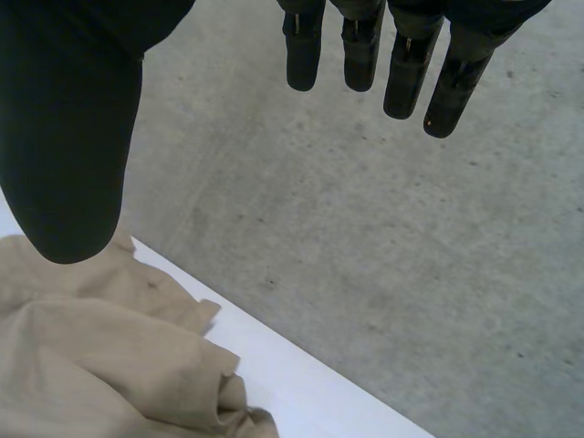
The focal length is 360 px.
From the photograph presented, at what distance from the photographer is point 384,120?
61.8 centimetres

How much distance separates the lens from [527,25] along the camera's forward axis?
562 millimetres

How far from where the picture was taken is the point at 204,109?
26.50 inches

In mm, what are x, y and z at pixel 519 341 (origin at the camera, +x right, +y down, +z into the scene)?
(394, 214, 607)

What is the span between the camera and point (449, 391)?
63.5 cm

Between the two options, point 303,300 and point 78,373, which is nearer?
point 78,373

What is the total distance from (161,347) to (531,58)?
677 mm

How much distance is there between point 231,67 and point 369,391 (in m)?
0.648

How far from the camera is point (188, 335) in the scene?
39.4cm

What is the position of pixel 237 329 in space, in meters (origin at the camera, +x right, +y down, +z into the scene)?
(-0.090, 0.200, 0.630)

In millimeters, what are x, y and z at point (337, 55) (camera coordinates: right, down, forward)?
(84, -280, 622)

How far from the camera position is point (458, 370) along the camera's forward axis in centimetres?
63.0

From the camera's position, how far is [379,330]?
2.128 ft

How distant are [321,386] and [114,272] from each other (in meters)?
0.383

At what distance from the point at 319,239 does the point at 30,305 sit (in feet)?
1.441

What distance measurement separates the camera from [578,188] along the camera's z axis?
22.49 inches

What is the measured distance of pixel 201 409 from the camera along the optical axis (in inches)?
13.62

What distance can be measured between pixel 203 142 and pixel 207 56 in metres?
0.159

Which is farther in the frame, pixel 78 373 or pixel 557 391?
pixel 557 391

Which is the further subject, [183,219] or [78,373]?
[183,219]

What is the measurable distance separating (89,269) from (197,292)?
0.270m
